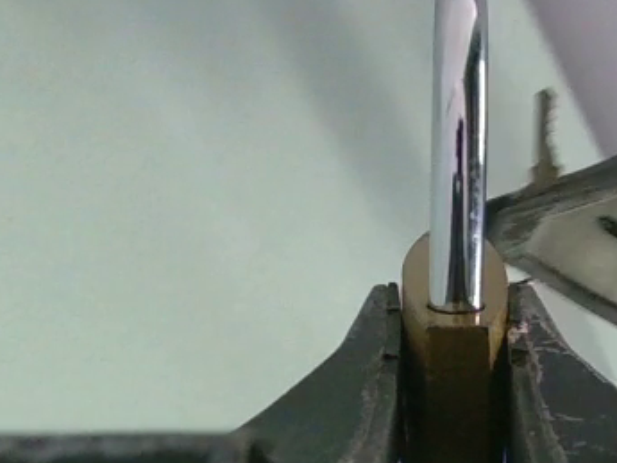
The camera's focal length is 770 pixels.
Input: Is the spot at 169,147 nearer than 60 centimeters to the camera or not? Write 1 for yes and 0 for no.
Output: 1
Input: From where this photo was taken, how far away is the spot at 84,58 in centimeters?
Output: 31.6
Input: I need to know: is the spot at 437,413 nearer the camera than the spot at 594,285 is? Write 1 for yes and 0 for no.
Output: 1
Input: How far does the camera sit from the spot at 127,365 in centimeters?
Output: 28.4
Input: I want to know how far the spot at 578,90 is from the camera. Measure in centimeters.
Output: 72.1
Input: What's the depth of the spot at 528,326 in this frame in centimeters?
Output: 11.4
